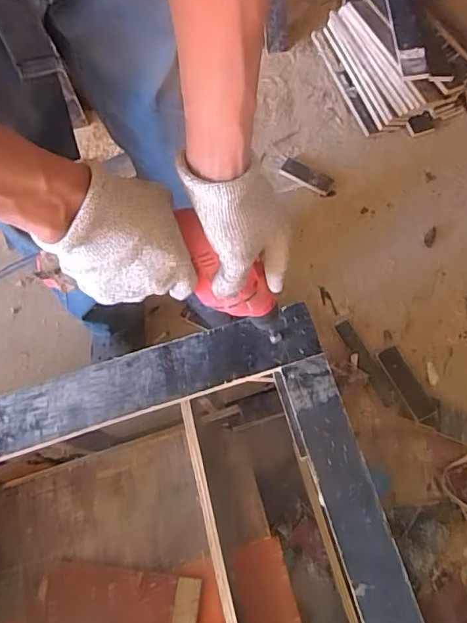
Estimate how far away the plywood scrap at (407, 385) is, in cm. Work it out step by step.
Opposite edges: (382, 350), (435, 424)
Actual size ≈ 19.2 cm
Apparent size = √((435 − 382)² + (424 − 350)²) = 91 px
Focal length ≈ 490 px
Depth = focal length × actual size ÷ apparent size = 490 × 19.2 ÷ 91 = 103.4 cm
